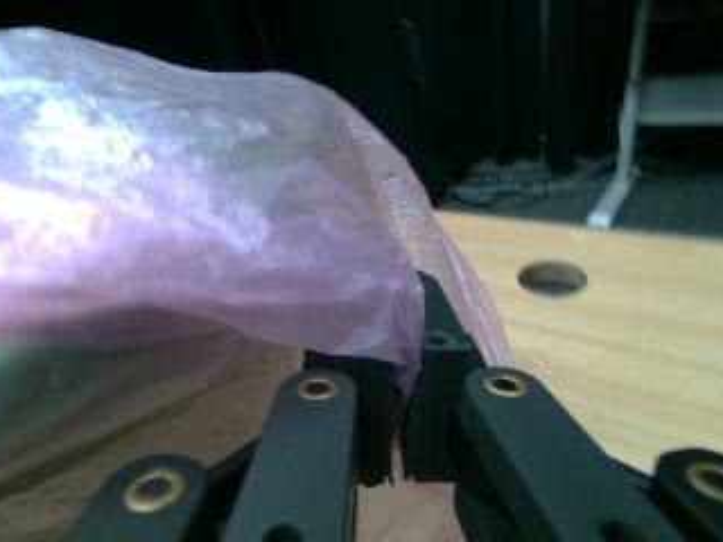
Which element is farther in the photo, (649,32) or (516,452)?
(649,32)

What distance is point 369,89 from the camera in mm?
1569

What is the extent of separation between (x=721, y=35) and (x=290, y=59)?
4.428 feet

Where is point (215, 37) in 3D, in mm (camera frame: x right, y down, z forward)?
(-437, -700, 1446)

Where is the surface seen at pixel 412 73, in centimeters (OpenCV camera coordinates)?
(16.0, -62.9, 156.6)

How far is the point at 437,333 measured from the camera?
0.086m

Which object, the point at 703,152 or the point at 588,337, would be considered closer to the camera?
the point at 588,337

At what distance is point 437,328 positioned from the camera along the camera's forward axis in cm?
8.7

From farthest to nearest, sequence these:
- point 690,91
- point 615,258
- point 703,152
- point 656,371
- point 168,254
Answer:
point 703,152 → point 690,91 → point 615,258 → point 656,371 → point 168,254

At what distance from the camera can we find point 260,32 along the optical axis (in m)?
1.449

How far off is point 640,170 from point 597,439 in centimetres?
196.9

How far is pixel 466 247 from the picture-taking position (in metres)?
0.438

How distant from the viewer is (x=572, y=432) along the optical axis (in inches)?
2.44

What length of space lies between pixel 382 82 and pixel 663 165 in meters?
1.163

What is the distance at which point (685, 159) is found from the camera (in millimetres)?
1886

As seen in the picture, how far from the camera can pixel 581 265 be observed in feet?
1.271

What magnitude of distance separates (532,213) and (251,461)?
1.870 meters
